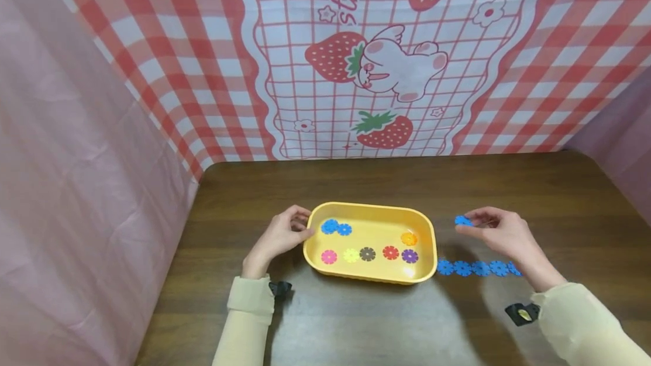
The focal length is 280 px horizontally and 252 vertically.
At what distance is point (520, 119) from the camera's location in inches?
26.03

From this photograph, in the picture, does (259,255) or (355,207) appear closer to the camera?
(259,255)

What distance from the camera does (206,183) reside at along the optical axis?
713 mm

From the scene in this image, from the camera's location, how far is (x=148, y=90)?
509 mm

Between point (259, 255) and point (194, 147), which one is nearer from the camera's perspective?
point (259, 255)

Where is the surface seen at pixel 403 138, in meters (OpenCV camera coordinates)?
(0.188, -0.121, 0.696)

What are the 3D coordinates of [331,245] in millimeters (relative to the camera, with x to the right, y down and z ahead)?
(12, 148, 612)

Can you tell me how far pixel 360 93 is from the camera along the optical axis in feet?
1.846

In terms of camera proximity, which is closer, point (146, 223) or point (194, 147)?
point (146, 223)

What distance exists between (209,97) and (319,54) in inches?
10.06

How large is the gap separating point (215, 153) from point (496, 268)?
705 millimetres

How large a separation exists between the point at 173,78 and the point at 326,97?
0.301 meters

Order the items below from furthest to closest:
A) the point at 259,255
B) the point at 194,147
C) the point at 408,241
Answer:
the point at 194,147, the point at 408,241, the point at 259,255

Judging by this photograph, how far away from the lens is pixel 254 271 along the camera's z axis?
0.467 m

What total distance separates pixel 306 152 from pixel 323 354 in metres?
0.489

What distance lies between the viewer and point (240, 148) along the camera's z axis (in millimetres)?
738

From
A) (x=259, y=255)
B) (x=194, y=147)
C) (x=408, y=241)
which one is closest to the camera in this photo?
(x=259, y=255)

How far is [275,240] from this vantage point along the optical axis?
49.3 centimetres

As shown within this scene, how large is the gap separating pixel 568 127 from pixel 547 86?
166 mm

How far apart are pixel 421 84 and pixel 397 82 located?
4.8 cm

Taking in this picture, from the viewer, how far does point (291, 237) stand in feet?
1.672

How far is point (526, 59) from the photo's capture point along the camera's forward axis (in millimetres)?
531

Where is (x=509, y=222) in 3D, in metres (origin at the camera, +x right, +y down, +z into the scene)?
(0.282, 0.068, 0.452)
